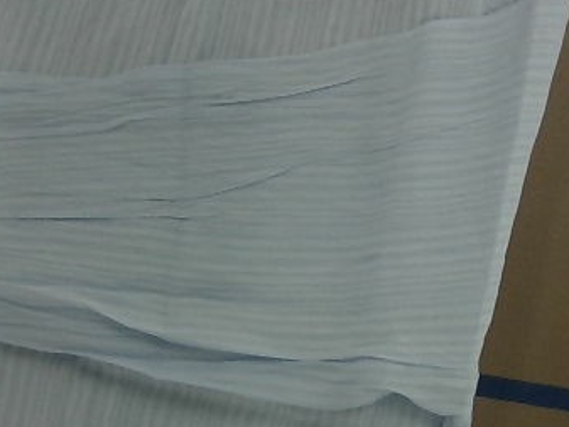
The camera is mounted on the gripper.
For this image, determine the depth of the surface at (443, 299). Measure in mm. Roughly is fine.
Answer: 322
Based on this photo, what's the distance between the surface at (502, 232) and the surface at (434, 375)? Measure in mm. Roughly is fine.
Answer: 67
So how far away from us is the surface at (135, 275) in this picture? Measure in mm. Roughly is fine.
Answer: 340
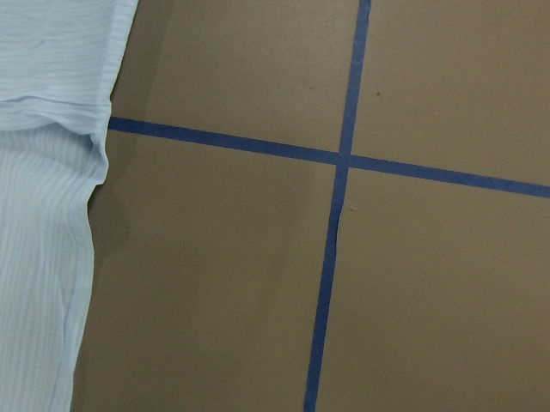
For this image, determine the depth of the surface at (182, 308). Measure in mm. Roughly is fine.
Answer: 293
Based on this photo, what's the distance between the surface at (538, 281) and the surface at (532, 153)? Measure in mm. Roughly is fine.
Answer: 107
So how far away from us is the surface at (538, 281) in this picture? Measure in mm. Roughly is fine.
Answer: 328
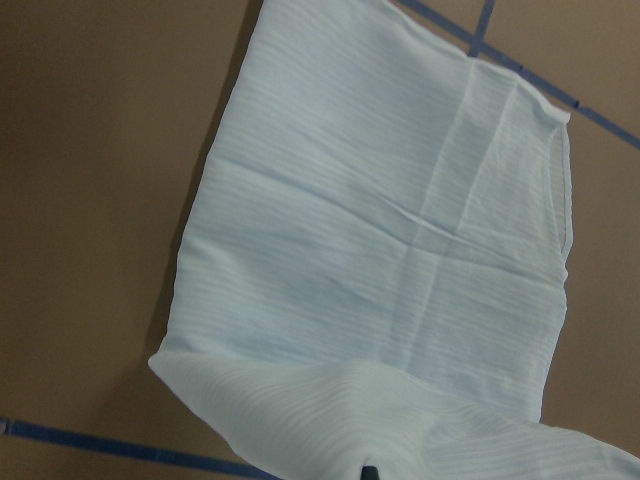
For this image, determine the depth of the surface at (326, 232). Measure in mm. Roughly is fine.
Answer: 366
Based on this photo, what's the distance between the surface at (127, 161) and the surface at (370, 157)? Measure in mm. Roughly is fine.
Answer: 184
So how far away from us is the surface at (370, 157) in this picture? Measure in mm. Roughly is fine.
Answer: 379
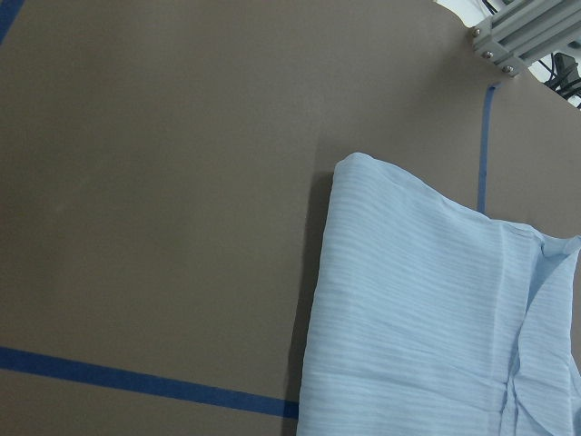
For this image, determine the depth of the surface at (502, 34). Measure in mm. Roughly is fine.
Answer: 418
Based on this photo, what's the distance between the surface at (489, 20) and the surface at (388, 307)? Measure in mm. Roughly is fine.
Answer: 320
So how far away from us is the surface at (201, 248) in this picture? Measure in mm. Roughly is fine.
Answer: 266
